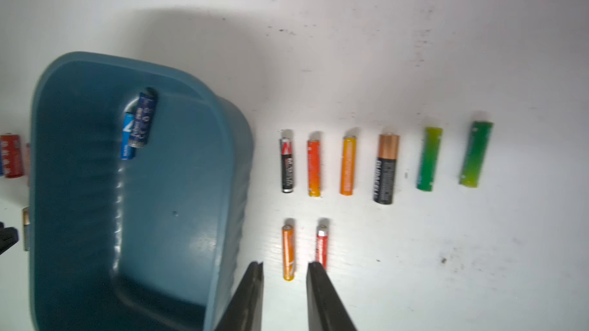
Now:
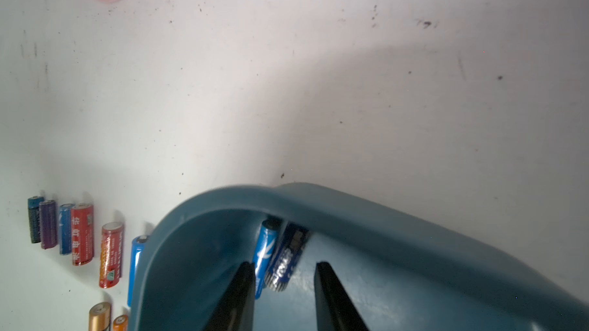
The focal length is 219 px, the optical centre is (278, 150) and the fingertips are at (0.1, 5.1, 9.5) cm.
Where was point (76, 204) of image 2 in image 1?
[4, 136]
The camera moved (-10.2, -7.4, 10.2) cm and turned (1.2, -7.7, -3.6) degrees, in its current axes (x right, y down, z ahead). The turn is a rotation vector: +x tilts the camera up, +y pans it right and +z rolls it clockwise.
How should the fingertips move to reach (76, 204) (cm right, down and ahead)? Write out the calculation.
Match in image 1: (4, 136)
Lens distortion: small
With the camera's turn undone = (4, 136) rotated by (-1.2, 7.7, 3.6) degrees = (70, 128)
Parallax in y = 128 - 204 = -76 px
Pixels from centre = 128 - 150 = -22 px
Depth = (focal length · move down - pixels from centre · move ahead) / parallax = (219 · (-7.4) - (-22) · 10.2) / (-76) = (-1620.6 - (-224.4)) / (-76) = -1396.2 / (-76) = 18.4 cm
Right of the camera ≈ -17.0 cm
Down from the camera ≈ 4.2 cm
From the fingertips = (right, down, depth) - fingertips = (-17.0, 4.2, 18.4) - (0.1, 5.1, 9.5) = (-17.1, -0.9, 8.9) cm
Would closing now pinch that exact spot? no
